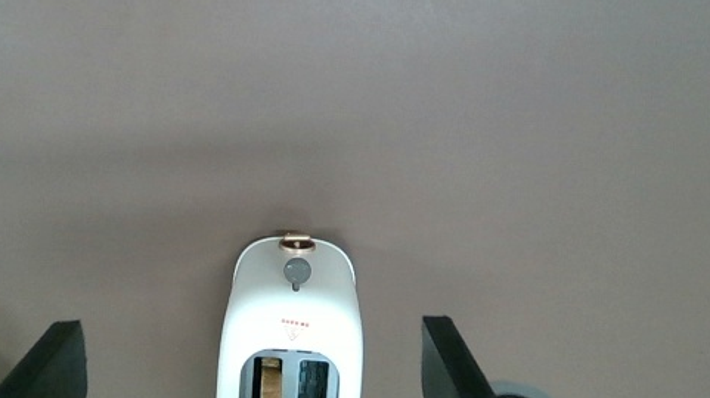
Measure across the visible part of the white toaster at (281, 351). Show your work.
Real span ~ 12.8 cm
Endpoints: (220, 351), (362, 351)
Span in pixels = 362 - 220 = 142 px
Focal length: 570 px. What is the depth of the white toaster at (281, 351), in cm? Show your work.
Distance from the camera = focal length * real span / span in pixels = 570 * 12.8 / 142 = 51.4 cm
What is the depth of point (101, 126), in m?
0.652
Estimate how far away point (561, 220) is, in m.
0.644
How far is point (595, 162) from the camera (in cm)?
63.4
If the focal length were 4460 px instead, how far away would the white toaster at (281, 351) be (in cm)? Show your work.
Distance from the camera = focal length * real span / span in pixels = 4460 * 12.8 / 142 = 402.0 cm
